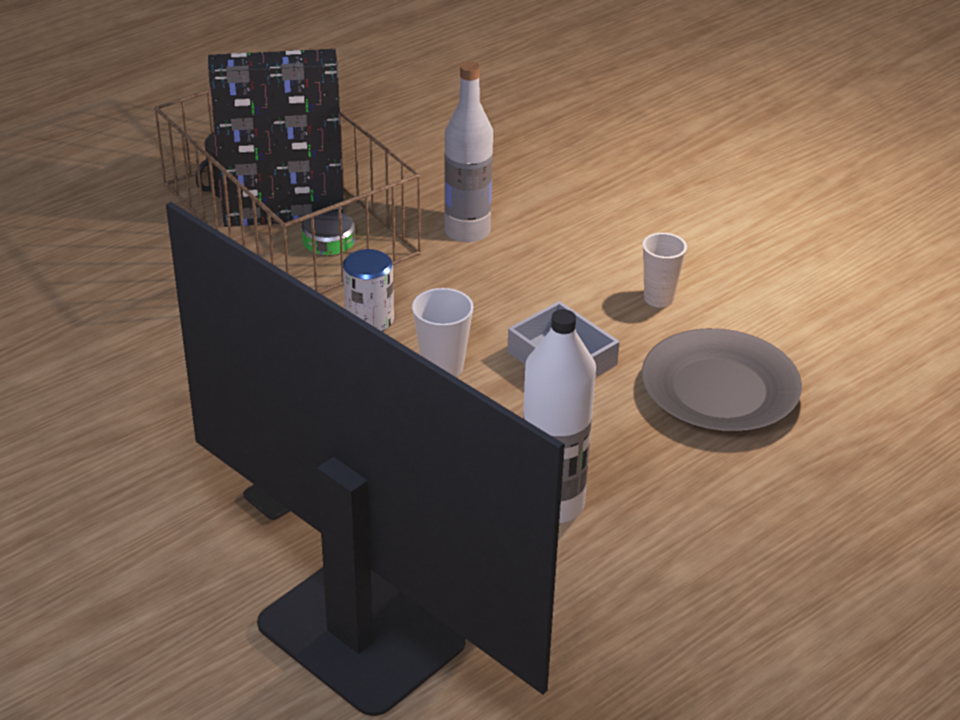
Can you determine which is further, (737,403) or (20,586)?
(737,403)

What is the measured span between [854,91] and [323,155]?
106.6 cm

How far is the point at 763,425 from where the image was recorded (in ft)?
7.369

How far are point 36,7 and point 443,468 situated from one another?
1955 millimetres

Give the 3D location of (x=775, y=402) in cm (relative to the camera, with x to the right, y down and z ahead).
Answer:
(42.3, 6.1, 230.5)

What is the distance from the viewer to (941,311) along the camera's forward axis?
2.496 meters

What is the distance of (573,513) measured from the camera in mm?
2123

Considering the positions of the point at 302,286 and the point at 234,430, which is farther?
the point at 234,430

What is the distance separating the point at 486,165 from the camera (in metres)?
2.539

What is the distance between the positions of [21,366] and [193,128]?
0.690 meters

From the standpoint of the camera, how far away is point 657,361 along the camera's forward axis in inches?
92.98

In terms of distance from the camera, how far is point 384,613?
1982 millimetres

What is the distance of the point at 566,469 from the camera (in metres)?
2.063

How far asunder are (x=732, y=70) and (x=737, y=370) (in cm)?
91.0

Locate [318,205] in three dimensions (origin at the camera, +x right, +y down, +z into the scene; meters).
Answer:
(-0.264, -0.253, 2.634)

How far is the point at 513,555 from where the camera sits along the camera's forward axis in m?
1.643

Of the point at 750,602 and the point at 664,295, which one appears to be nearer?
the point at 750,602

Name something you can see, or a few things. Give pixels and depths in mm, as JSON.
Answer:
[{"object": "can", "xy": [328, 233], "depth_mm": 2568}, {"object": "bottle", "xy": [468, 163], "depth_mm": 2521}]
